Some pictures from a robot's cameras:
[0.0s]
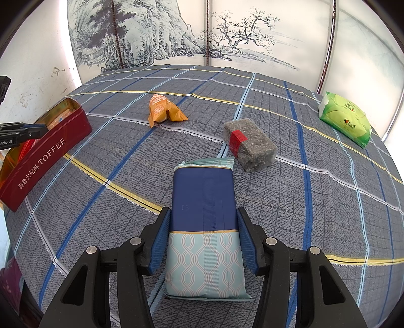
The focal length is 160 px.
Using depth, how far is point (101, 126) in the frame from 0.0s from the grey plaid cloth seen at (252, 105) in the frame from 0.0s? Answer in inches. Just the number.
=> 10.9
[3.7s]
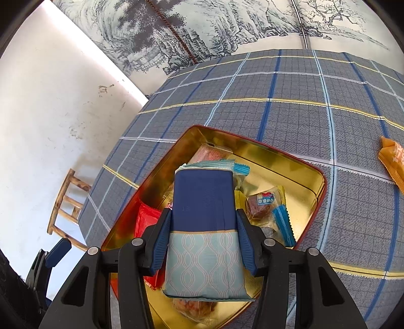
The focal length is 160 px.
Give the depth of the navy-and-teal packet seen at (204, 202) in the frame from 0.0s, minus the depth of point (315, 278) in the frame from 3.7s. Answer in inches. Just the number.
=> 3.0
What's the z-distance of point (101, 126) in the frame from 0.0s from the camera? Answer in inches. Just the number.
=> 8.9
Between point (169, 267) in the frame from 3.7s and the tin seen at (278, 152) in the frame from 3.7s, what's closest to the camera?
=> point (169, 267) in the frame from 3.7s
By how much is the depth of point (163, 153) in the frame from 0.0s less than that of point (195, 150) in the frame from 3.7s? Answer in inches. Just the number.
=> 1.6
